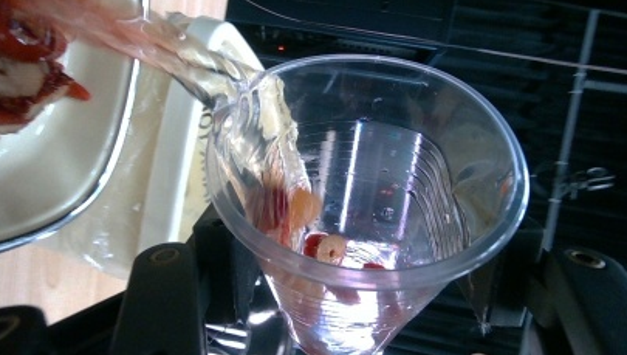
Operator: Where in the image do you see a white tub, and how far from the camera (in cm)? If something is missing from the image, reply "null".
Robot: [59, 149], 14 centimetres
